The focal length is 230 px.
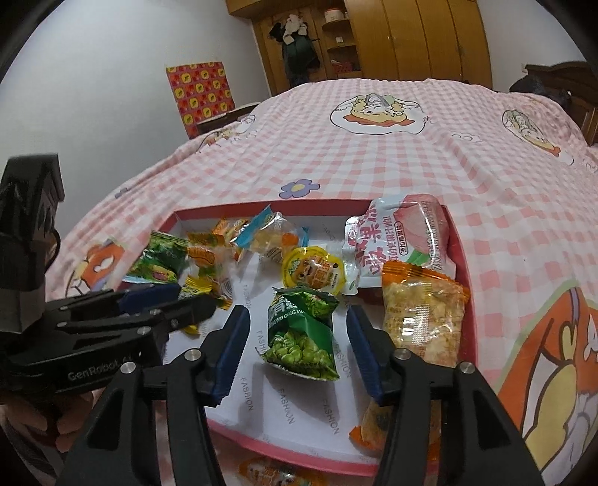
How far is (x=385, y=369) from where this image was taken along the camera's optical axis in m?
0.070

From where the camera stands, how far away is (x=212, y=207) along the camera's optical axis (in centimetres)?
22.1

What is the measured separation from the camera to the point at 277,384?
122mm

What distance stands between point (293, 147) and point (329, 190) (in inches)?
8.08

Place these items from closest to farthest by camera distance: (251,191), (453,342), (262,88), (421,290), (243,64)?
(453,342) < (421,290) < (251,191) < (243,64) < (262,88)

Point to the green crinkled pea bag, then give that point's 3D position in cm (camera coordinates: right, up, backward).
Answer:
(302, 336), at (0.2, -4.2, -10.8)

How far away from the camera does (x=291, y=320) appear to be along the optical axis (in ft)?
0.378

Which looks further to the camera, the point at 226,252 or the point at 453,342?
the point at 226,252

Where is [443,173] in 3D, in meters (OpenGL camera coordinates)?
(0.196, 0.107, -0.255)

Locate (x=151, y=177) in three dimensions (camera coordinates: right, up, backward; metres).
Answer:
(-0.411, 0.207, -0.521)

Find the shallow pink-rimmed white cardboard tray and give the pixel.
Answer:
(459, 258)

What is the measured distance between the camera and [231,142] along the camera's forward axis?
57.5 centimetres

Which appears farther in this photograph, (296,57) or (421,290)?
(296,57)

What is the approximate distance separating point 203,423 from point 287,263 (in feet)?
0.406

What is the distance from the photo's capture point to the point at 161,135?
4.868 feet

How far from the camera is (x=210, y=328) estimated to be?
0.516ft

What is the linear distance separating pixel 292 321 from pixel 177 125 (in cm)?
217.2

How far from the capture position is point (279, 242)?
0.172 m

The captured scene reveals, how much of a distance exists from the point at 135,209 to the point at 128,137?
1.495 m
